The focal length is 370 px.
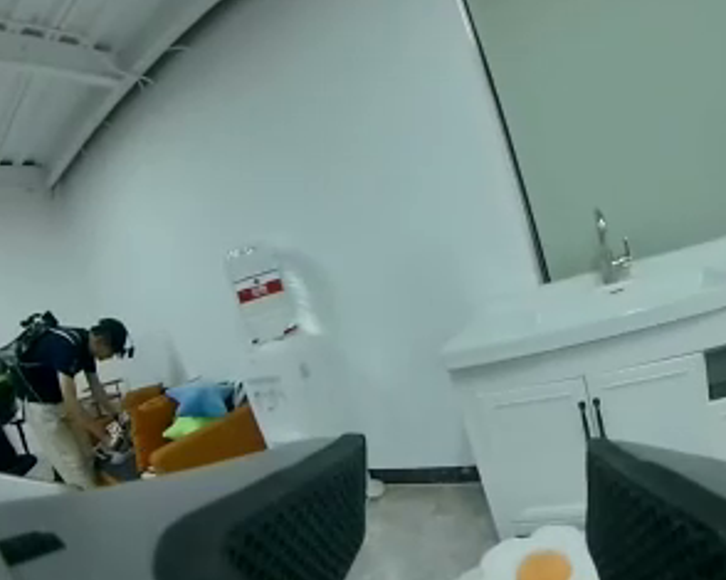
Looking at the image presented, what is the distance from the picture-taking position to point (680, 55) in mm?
889

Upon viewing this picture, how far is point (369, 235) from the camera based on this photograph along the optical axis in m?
1.572

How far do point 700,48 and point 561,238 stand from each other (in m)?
0.949

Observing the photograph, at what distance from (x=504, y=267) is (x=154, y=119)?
2396 mm

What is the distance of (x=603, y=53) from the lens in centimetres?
104.1

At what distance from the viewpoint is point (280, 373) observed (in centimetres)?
160.5

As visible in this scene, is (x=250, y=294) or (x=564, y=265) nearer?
(x=564, y=265)

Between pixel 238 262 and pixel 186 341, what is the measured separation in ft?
3.439

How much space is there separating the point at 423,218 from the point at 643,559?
4.706 feet

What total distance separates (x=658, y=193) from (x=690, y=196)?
0.125m

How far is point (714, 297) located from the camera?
57.8 cm

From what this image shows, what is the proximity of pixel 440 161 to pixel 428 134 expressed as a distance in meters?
0.124

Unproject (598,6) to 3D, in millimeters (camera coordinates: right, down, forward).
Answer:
(850, -1119, 1008)

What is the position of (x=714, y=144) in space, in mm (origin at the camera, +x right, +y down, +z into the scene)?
(1238, -528, 889)

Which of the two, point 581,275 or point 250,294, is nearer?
point 581,275

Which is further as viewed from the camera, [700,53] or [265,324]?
[265,324]

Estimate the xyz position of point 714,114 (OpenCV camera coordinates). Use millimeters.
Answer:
(1239, -643, 867)

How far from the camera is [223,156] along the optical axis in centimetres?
196.5

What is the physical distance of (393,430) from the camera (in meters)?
1.688

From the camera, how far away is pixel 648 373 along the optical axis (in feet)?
2.271

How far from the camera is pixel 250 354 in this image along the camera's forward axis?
1706 mm
